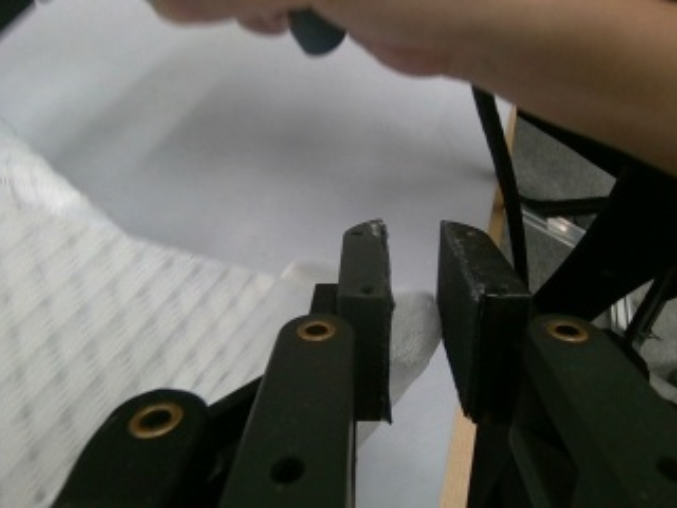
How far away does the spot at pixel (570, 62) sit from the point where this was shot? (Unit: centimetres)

17.6

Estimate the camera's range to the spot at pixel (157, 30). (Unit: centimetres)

26.9

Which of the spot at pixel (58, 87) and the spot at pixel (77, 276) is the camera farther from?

spot at pixel (58, 87)

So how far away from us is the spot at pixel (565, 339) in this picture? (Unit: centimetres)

6.8

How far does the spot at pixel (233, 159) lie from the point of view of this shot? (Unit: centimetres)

24.3

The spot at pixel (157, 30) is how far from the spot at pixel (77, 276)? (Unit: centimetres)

15.9

